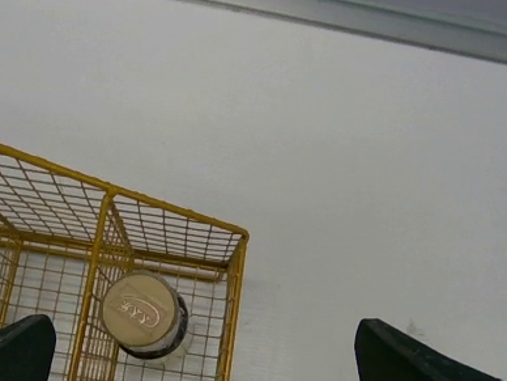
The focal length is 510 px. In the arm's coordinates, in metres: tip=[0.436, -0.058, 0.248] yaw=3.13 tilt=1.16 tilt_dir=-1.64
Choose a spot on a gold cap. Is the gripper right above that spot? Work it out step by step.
Gold cap: pixel (140, 313)
Spot straight below the gripper: (173, 378)
Error right in the picture ≈ -0.019 m
Error up in the picture ≈ 0.011 m
Picture right, in the arm's axes = (cos(yaw), sin(yaw)) = (cos(3.13), sin(3.13)) = (-1.000, 0.012)
Picture up, in the arm's axes = (-sin(yaw), cos(yaw)) = (-0.012, -1.000)
Move = error right × picture right + error up × picture up = -0.019 × (-1.000, 0.012) + 0.011 × (-0.012, -1.000) = (0.019, -0.011) m
New position = tip + move = (0.436, -0.058) + (0.019, -0.011) = (0.455, -0.069) m
Length of the move = √(0.019² + (-0.011)²) = 0.022 m
Lined up (within 0.02 m)? 0.022 ≥ 0.02, so no
